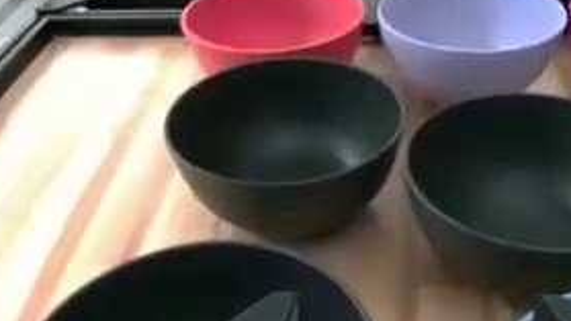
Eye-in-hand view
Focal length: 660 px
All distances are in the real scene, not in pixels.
> What's the as-the-crow-flies distance from pixel (44, 170) to pixel (164, 41)?
8.9 inches
> What's the camera's distance to pixel (324, 74)?
18.9 inches
> Please compute the straight-line distance between pixel (512, 138) and pixel (324, 74).
5.5 inches
> Which has the larger depth value, pixel (332, 142) or pixel (461, 295)?
Pixel (332, 142)
> Distance from camera: which is greater, pixel (164, 41) or pixel (512, 138)?
Pixel (164, 41)
